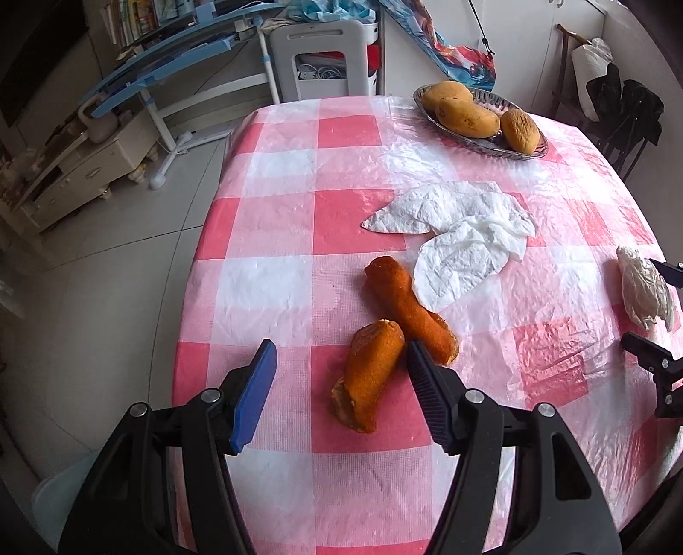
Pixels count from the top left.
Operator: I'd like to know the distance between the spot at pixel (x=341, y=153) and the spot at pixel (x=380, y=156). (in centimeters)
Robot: 3.3
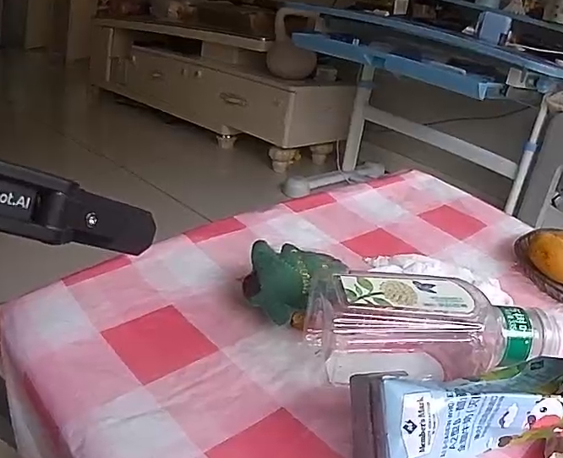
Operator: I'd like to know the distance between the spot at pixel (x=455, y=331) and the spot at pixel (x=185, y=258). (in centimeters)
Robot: 21.2
